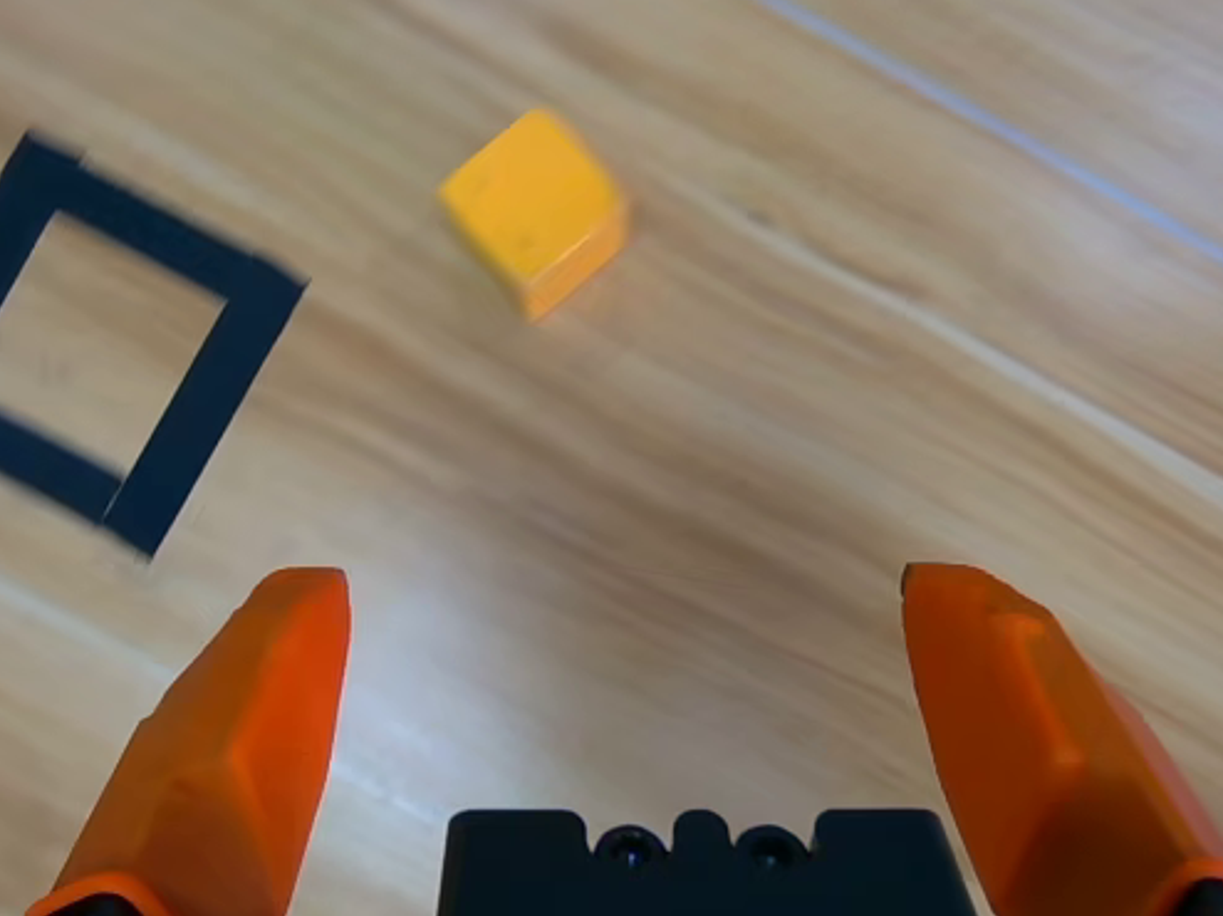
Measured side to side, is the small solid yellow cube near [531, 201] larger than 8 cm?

No.

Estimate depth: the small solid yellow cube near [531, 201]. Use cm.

27.3 cm.

